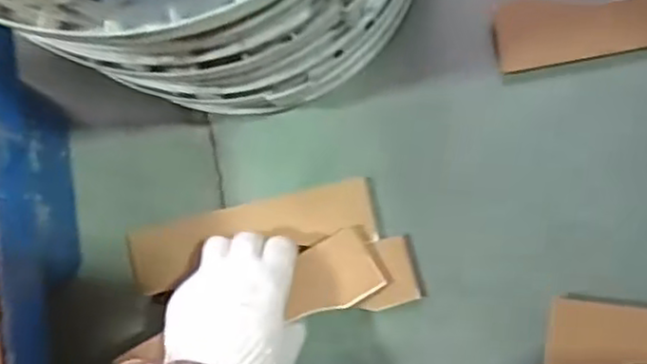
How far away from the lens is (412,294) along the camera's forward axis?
1.743 feet

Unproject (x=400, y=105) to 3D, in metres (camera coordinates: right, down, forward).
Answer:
(0.062, -0.061, 0.548)

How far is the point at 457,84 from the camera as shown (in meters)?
0.540

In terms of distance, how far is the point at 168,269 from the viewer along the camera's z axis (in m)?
0.560

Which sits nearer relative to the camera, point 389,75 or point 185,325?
point 185,325

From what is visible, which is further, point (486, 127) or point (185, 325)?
point (486, 127)

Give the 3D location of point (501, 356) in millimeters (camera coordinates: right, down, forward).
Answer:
(142, 140, 524)

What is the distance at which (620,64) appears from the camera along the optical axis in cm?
52.3

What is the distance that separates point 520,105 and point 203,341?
0.299 m

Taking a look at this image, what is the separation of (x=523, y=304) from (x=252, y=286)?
216mm

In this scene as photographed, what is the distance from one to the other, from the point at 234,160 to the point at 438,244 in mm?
181

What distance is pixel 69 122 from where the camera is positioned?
0.589 metres

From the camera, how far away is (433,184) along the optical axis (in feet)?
1.789

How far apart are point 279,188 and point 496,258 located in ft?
0.610

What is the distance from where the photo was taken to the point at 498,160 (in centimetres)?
54.0

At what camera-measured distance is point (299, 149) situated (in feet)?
1.852

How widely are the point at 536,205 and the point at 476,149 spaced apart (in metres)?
0.067

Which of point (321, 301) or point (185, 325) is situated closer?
point (185, 325)

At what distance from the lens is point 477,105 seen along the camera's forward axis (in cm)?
53.9

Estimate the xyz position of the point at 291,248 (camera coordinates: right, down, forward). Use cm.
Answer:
(-2.3, 4.9, 51.0)
